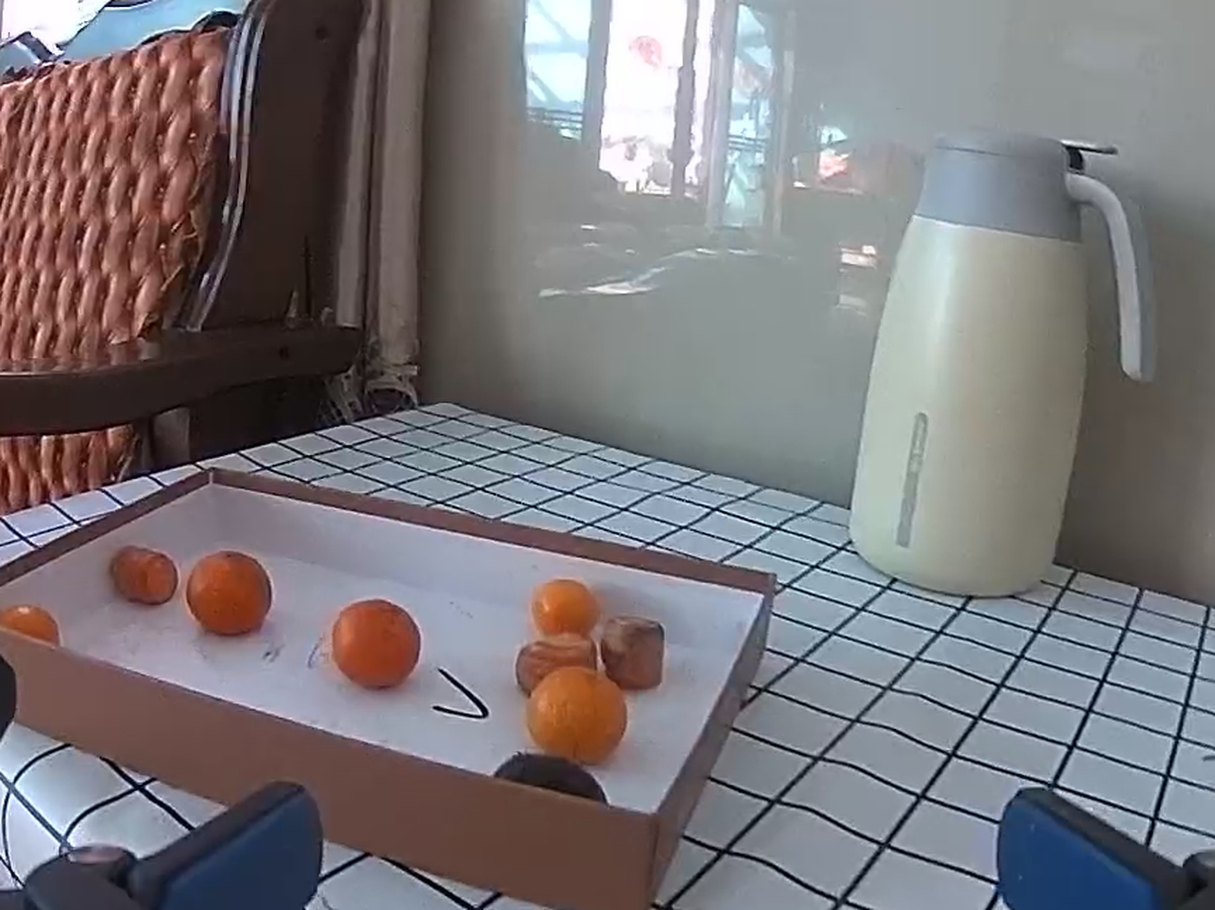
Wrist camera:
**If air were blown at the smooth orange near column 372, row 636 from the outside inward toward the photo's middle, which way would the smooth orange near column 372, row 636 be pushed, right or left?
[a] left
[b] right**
[b]

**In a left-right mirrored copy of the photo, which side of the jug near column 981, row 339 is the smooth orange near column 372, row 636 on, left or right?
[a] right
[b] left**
[a]

